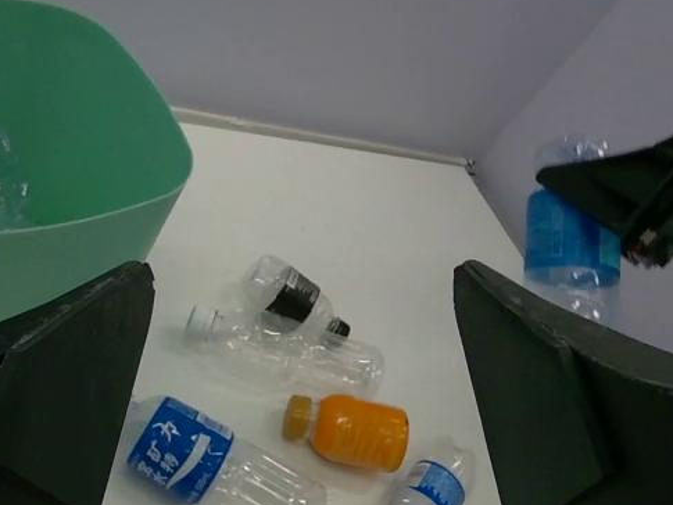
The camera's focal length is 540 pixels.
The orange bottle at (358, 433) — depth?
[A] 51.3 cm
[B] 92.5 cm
[A]
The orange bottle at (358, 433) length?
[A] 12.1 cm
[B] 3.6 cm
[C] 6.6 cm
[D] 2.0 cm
[A]
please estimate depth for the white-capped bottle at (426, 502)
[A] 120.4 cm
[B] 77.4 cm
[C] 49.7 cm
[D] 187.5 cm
[C]
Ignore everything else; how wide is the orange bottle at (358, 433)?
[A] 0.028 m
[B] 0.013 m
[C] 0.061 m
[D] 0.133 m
[C]
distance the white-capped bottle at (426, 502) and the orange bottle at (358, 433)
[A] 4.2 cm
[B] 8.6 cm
[B]
